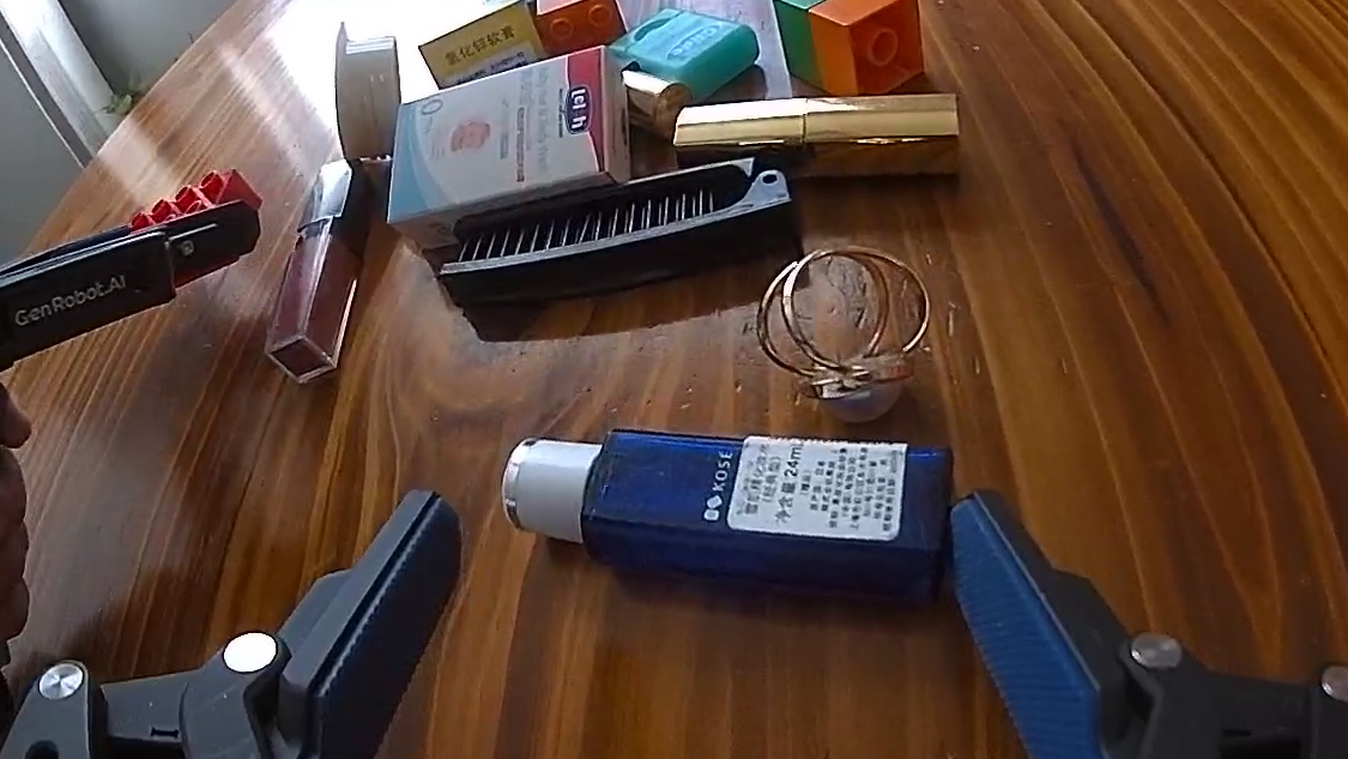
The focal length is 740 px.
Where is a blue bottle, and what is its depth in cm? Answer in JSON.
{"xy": [824, 514], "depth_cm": 12.1}
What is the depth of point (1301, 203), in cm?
15.9
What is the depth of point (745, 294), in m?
0.189
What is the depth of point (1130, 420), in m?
0.138
